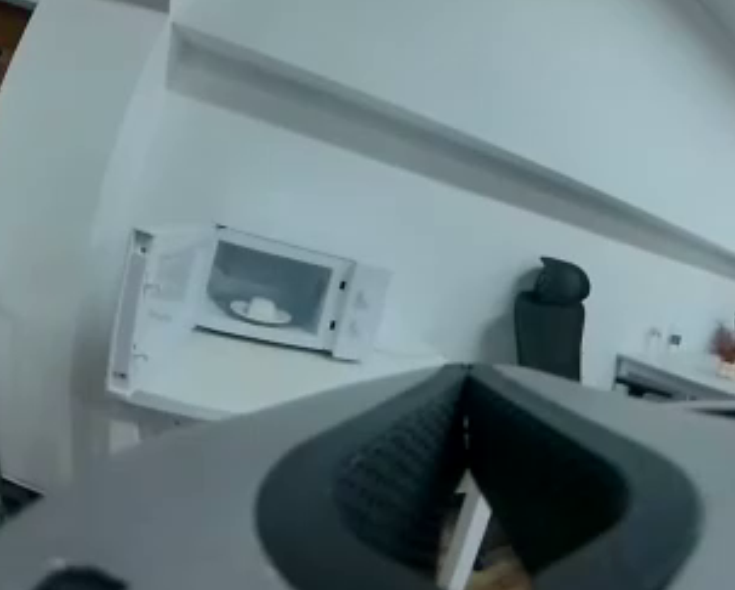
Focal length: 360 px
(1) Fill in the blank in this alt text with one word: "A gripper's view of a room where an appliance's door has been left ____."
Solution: Open
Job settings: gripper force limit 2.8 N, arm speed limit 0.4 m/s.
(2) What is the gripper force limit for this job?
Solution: 2.8 N
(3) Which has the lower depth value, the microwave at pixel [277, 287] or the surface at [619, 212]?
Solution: The microwave at pixel [277, 287].
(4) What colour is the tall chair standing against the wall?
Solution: Black or dark grey
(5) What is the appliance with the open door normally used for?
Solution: It is normally used for heating or cooking food.
